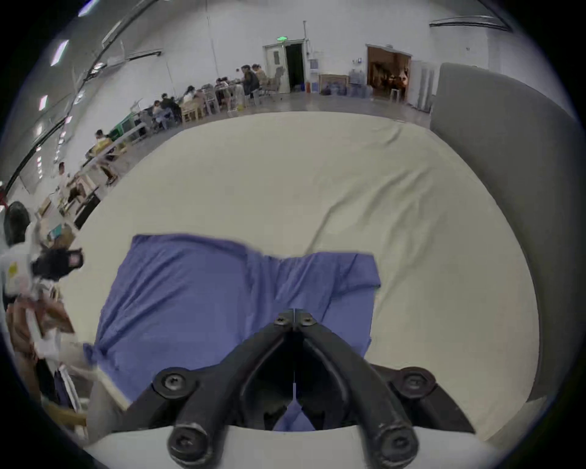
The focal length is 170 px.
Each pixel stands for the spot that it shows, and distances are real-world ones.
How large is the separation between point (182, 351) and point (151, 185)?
26.57 inches

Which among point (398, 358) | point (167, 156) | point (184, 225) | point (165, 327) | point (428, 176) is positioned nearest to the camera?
point (398, 358)

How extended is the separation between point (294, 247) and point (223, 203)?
22.4 centimetres

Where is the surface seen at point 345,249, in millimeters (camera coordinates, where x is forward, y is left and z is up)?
(290, -91, -26)

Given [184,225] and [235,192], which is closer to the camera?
[184,225]

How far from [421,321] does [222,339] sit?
0.970ft

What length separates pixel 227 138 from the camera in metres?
0.729

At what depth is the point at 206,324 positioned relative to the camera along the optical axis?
219mm

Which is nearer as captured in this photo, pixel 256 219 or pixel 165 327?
pixel 165 327

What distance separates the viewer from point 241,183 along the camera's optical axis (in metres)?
0.448

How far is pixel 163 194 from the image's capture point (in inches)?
18.88

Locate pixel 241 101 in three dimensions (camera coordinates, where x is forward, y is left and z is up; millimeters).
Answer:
(3526, 1346, 3465)

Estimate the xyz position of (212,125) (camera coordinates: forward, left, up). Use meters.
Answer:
(1.017, 0.589, 0.798)

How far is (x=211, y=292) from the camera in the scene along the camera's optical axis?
254mm

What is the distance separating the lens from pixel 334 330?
0.202m

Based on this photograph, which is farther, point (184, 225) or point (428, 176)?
point (428, 176)

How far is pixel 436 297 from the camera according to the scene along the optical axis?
21.2 cm

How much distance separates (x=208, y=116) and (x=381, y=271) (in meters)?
5.641

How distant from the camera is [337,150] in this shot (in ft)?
1.729

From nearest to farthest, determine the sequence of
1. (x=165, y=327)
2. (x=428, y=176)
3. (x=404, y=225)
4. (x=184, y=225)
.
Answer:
(x=165, y=327) → (x=404, y=225) → (x=184, y=225) → (x=428, y=176)

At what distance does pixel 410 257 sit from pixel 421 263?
24mm

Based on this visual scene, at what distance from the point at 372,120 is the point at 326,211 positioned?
0.834 m

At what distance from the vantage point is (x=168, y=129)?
4137mm
